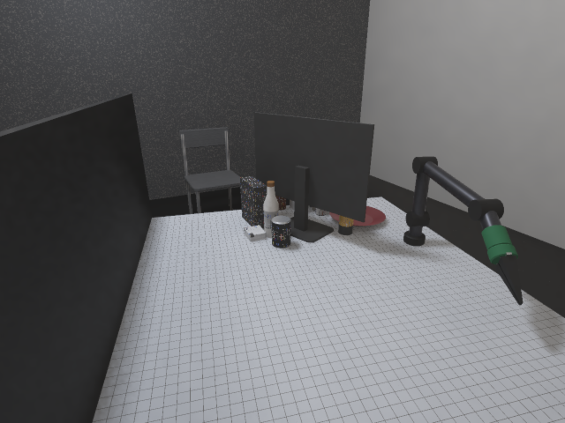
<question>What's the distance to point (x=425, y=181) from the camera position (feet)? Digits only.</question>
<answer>4.0</answer>
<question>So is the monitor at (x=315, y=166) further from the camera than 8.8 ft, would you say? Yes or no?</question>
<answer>no</answer>
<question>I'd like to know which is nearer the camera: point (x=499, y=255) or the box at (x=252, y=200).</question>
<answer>point (x=499, y=255)</answer>
